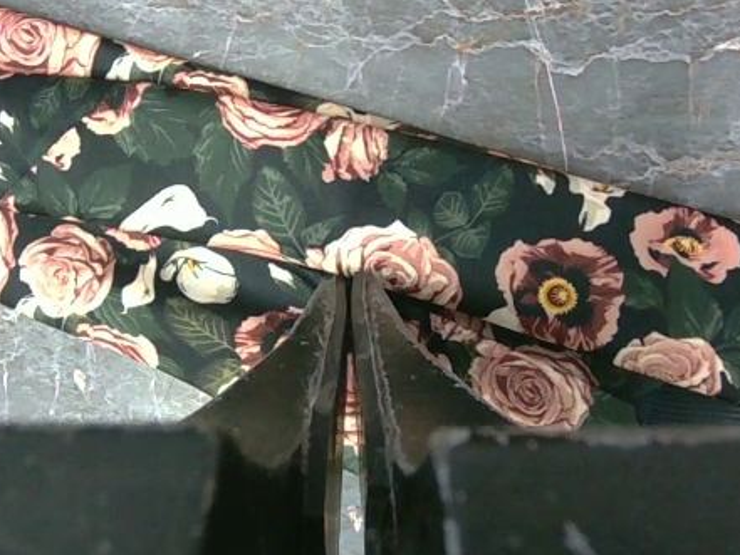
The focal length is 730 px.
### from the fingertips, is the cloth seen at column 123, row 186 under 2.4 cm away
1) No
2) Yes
1)

